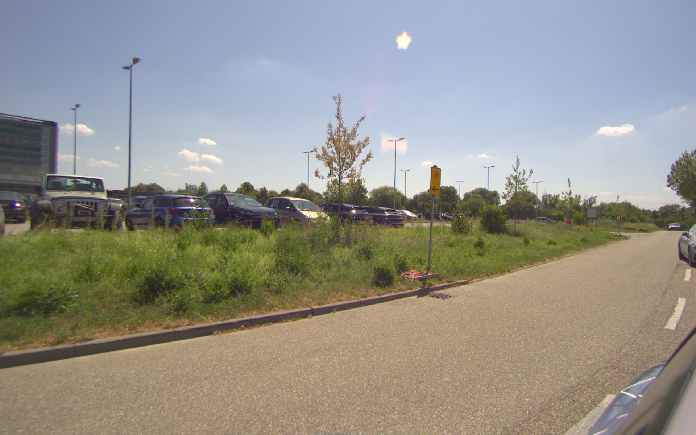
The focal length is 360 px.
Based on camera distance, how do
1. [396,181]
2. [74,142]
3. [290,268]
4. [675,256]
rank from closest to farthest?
[290,268] → [675,256] → [74,142] → [396,181]

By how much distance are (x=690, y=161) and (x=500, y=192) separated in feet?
162

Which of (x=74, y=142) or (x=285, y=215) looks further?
(x=74, y=142)

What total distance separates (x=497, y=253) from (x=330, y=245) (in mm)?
6817

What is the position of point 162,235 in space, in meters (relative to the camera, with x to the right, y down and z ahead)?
(-4.66, 0.55, 9.30)

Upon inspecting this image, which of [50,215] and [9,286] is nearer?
[9,286]

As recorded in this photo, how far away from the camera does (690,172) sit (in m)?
48.9

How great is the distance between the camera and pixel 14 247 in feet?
22.6

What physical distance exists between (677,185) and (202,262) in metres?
65.9

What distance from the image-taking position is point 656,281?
8828 millimetres

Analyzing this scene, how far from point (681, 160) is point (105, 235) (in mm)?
67826

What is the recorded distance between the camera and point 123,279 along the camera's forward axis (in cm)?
598

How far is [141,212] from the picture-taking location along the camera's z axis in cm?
1283

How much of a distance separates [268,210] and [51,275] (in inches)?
340

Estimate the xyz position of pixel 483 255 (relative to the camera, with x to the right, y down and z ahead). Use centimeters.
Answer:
(474, 137, 1216)

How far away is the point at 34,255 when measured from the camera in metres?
6.76

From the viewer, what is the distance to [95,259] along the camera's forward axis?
271 inches

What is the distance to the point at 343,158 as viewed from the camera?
1085cm

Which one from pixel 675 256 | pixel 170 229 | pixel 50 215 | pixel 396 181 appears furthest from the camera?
pixel 396 181

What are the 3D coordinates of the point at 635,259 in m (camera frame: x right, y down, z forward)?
(11.08, 1.67, 13.66)

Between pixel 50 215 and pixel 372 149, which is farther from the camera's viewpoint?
pixel 372 149

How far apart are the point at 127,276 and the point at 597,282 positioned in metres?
10.2

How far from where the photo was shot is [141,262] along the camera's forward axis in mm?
6413
